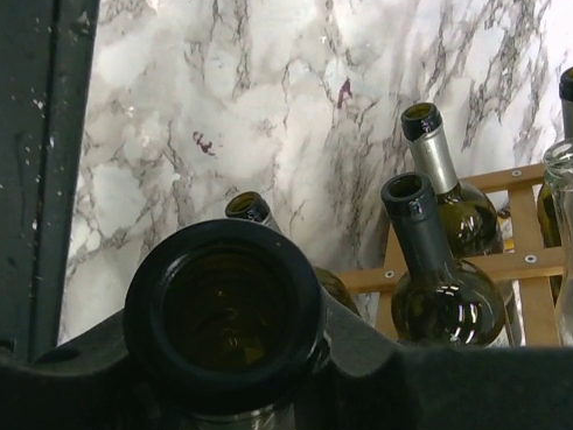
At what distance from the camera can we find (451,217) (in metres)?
0.377

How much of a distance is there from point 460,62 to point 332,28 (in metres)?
0.153

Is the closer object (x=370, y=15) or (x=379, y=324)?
(x=379, y=324)

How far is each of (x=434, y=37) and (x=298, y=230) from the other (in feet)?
0.721

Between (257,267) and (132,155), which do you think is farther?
(132,155)

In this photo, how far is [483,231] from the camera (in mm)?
382

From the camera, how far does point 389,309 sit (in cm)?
35.1

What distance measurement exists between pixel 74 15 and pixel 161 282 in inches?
10.77

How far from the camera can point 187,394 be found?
0.248 feet

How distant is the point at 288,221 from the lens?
1.401ft

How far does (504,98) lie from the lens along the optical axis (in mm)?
498

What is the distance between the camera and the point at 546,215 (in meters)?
0.369

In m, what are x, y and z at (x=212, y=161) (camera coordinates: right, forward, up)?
(-0.060, 0.371, 0.044)

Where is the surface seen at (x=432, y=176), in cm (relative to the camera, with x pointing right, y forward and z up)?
(11.4, 36.5, 3.0)

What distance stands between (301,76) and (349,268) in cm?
20.8

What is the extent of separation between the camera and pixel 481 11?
0.441 m

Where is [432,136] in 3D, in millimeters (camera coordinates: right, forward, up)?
(108, 344, 58)

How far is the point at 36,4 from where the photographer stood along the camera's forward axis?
0.276m

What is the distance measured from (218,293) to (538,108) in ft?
1.768

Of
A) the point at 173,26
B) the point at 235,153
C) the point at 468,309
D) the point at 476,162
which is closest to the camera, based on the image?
the point at 468,309

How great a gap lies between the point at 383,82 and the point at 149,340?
0.385 m

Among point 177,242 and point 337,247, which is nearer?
point 177,242

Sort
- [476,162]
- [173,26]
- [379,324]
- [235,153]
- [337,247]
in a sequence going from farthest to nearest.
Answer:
[476,162]
[337,247]
[235,153]
[379,324]
[173,26]
